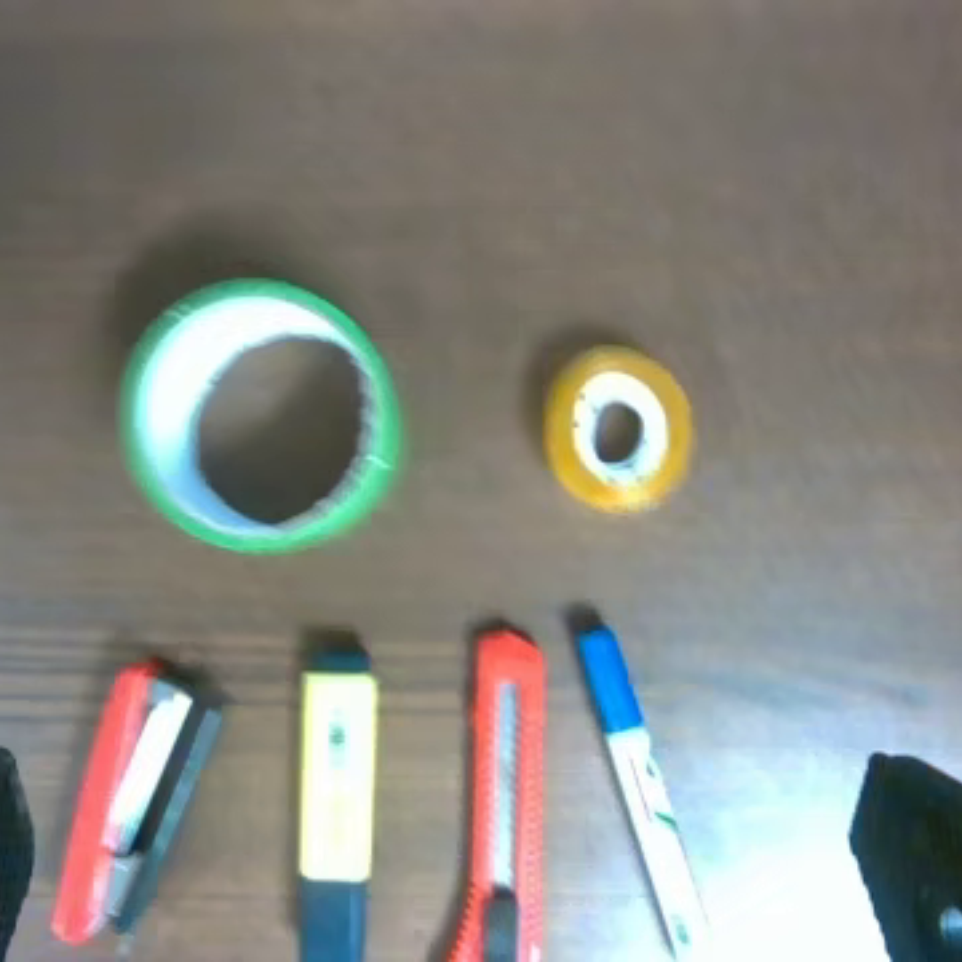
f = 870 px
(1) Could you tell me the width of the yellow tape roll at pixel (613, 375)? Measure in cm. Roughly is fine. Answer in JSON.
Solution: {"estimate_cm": 5}
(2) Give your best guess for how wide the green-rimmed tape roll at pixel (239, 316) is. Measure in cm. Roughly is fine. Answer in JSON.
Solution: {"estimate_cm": 9}
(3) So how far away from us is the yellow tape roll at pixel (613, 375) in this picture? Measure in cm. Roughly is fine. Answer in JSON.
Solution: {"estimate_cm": 32}
